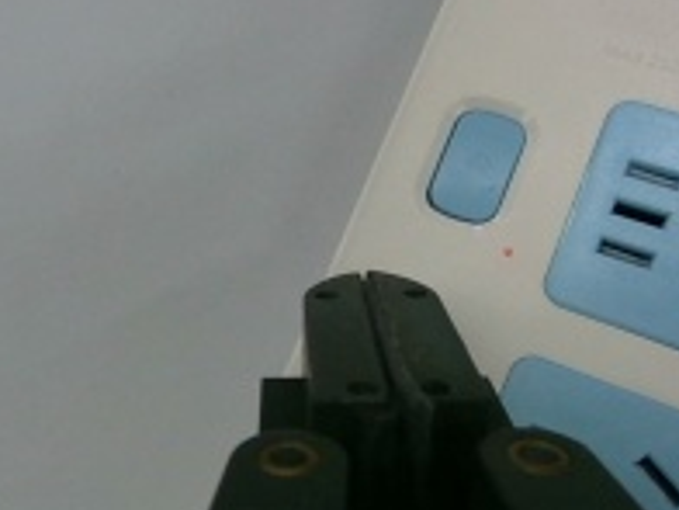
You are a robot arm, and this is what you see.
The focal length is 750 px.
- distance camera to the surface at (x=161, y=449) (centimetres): 14.6
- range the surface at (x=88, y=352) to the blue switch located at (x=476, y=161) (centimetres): 8.9
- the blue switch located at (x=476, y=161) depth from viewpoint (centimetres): 11.9
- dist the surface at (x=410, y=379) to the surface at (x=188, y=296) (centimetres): 8.5
